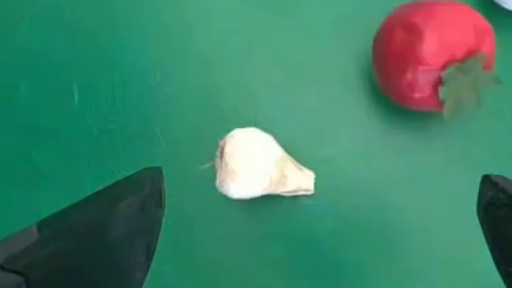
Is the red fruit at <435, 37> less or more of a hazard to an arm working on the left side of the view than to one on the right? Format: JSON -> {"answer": "less"}
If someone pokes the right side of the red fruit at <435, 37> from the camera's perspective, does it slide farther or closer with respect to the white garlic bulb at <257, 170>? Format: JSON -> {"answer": "closer"}
